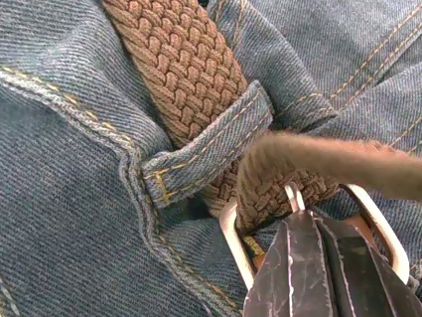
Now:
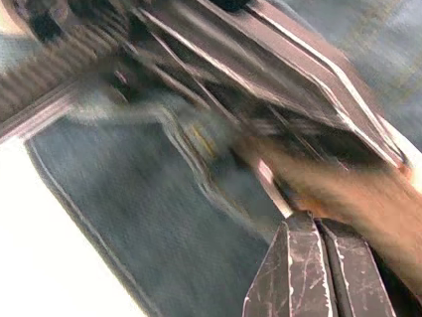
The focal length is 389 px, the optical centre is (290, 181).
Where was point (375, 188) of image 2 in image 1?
hidden
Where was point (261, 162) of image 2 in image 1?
moved
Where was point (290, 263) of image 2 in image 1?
on the gripper
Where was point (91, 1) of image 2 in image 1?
moved
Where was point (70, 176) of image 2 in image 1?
out of view
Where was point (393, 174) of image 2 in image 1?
hidden
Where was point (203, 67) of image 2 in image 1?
moved
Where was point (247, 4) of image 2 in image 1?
moved
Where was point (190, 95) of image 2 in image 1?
moved
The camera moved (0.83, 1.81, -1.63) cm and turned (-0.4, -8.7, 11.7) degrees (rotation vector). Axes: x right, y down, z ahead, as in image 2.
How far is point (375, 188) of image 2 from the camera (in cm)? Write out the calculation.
In image 1: hidden, so can't triangulate
Estimated depth ≈ 9.7 cm
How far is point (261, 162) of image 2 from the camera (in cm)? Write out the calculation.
In image 1: it moved, so can't triangulate
Estimated depth ≈ 11.4 cm
